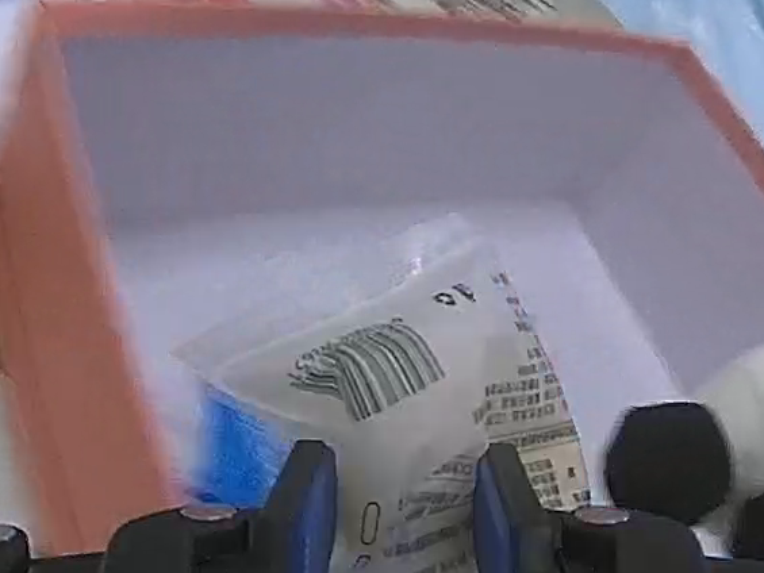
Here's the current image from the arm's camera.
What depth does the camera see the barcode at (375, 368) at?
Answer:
~6 inches
